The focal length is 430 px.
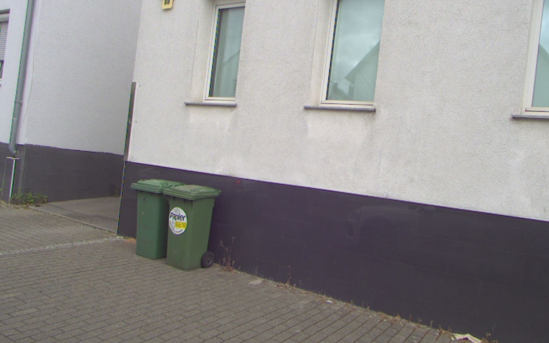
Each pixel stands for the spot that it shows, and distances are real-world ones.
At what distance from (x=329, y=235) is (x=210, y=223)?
1494 mm

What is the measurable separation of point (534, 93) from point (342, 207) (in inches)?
81.8

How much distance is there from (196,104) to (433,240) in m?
3.49

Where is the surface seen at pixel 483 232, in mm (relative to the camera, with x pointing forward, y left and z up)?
(3682, -1860, -519)

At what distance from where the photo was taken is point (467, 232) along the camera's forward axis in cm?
378

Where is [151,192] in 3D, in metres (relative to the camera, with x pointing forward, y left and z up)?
(5.15, 1.45, -0.24)

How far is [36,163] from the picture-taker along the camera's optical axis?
8198 mm

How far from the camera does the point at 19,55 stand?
325 inches

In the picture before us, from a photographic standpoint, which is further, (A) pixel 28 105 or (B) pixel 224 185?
(A) pixel 28 105

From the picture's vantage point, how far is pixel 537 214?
3.49 meters

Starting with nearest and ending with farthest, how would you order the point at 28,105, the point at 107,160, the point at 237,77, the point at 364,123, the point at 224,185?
1. the point at 364,123
2. the point at 224,185
3. the point at 237,77
4. the point at 28,105
5. the point at 107,160

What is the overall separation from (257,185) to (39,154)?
528 centimetres

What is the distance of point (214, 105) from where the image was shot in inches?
223

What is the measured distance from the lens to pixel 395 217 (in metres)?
4.10

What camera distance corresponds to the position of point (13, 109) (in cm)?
828

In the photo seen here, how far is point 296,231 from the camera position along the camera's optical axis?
186 inches

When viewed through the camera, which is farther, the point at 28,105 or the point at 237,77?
the point at 28,105

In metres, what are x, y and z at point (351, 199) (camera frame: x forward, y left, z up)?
(4.39, -0.81, -0.28)

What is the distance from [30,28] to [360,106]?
6575 mm

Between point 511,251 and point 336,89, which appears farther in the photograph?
point 336,89

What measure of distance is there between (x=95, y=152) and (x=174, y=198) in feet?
16.4

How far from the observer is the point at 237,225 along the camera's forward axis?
17.0 ft

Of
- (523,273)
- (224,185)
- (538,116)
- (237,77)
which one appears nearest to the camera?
(523,273)
